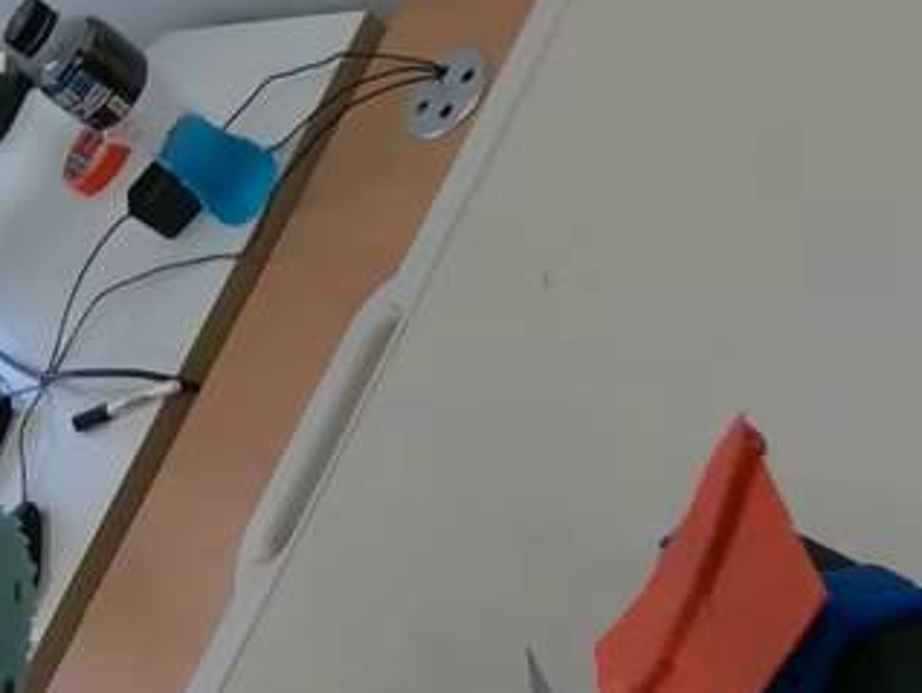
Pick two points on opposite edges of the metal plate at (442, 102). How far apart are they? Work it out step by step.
True size ≈ 7.5 cm
Edge pixels: (410, 132), (481, 55)
Apparent size = √((481 - 410)² + (132 - 55)²) = 105 px
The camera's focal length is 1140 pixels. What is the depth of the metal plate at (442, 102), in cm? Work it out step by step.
Distance from the camera = focal length × true size / apparent size = 1140 × 7.5 / 105 = 81.4 cm
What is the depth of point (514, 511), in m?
0.345
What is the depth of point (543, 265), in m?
0.377
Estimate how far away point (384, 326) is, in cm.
42.4
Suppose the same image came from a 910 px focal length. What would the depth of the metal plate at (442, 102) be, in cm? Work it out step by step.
Distance from the camera = focal length × true size / apparent size = 910 × 7.5 / 105 = 65.0 cm
